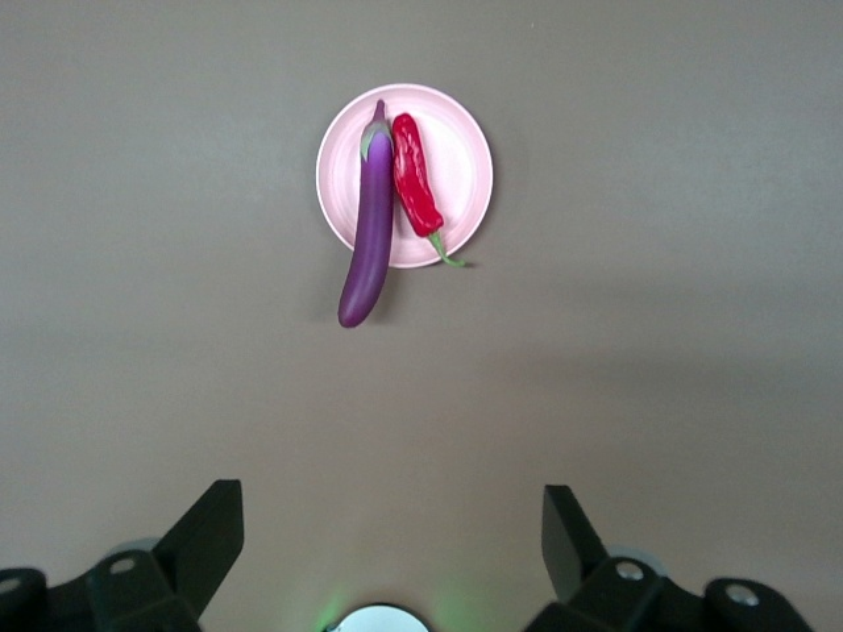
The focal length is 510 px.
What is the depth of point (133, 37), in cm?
57.9
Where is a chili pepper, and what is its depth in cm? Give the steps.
Pixel: (411, 167)
Opposite edges: (393, 121), (442, 260)
Size in the image = sqrt((442 - 393)^2 + (260 - 121)^2) = 147 px
Actual size ≈ 16.0 cm
Depth = focal length * actual size / size in the image = 510 * 16.0 / 147 = 55.5 cm
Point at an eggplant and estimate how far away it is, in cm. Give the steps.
Pixel: (373, 237)
Opposite edges: (358, 325), (385, 120)
Size in the image = sqrt((385 - 358)^2 + (325 - 120)^2) = 207 px
Actual size ≈ 22.5 cm
Depth = focal length * actual size / size in the image = 510 * 22.5 / 207 = 55.4 cm
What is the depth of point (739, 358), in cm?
60.9
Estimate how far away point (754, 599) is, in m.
0.09
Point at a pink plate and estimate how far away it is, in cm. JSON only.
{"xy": [457, 154], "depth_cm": 57.5}
